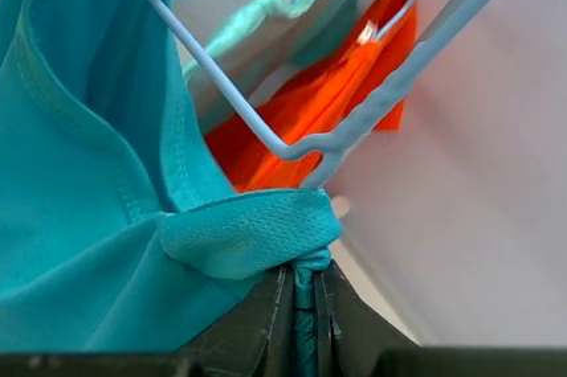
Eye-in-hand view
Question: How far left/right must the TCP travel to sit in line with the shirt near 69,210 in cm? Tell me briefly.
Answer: About 8.4 cm left, I think.

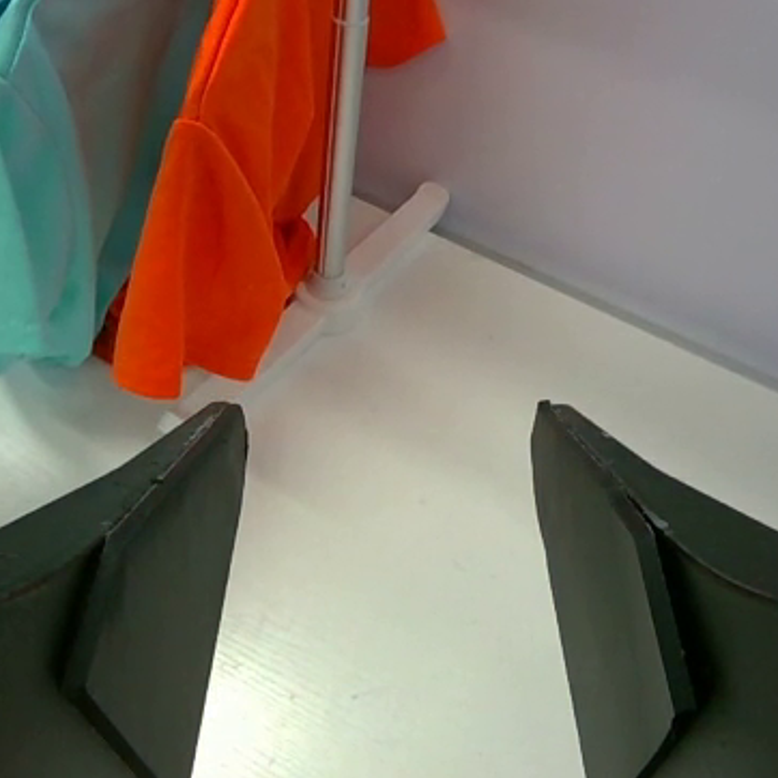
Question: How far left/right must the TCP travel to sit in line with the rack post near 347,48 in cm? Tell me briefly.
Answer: About 2.7 cm left, I think.

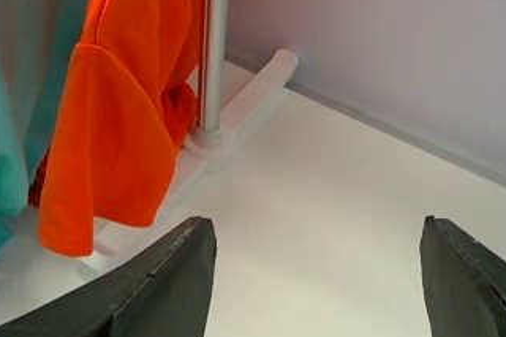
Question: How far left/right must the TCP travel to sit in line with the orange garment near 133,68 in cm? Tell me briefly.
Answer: About 11.8 cm left, I think.

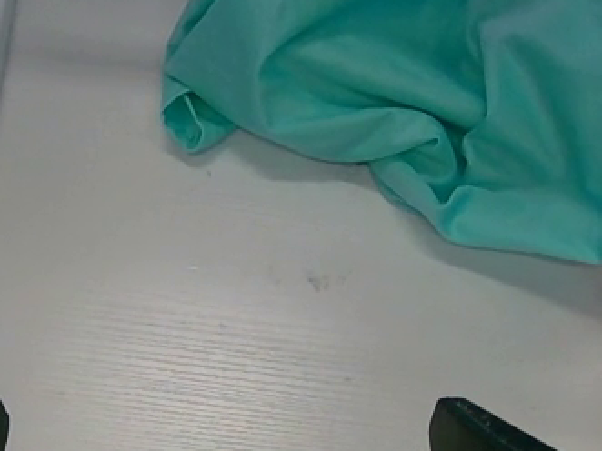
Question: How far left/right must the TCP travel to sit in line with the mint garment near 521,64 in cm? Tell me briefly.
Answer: About 15.7 cm right, I think.

